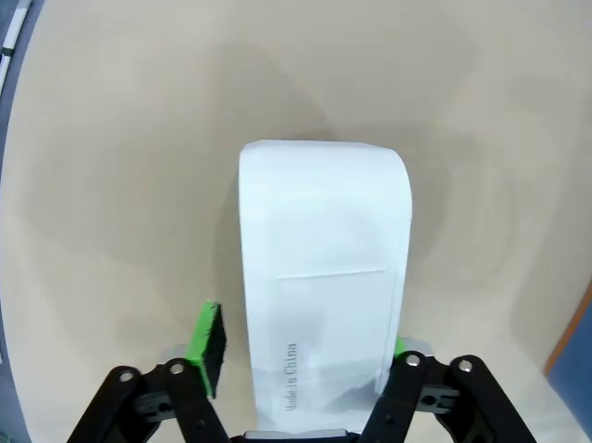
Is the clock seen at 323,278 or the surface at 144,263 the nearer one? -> the clock seen at 323,278
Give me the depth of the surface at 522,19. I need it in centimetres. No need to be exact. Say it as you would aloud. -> fourteen centimetres
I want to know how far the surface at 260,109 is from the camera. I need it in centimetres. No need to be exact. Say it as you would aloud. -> fifteen centimetres
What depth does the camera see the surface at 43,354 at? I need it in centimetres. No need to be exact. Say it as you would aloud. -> seventeen centimetres
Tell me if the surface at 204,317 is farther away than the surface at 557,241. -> no
